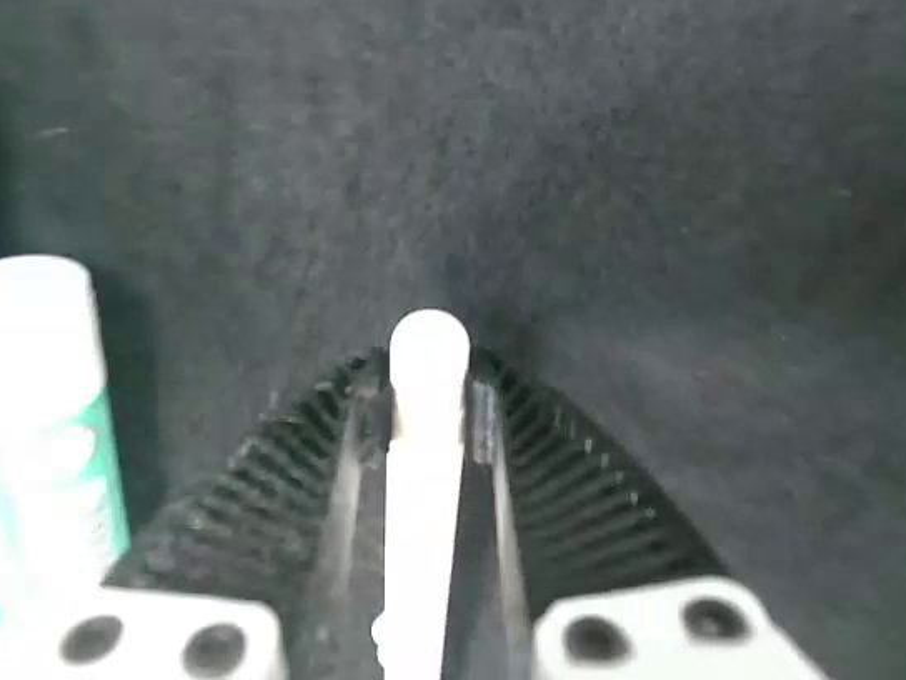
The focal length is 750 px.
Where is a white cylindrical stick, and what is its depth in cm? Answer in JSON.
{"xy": [428, 345], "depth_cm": 12.2}
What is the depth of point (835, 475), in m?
0.15
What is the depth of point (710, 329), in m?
0.13
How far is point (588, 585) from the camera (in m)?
0.08
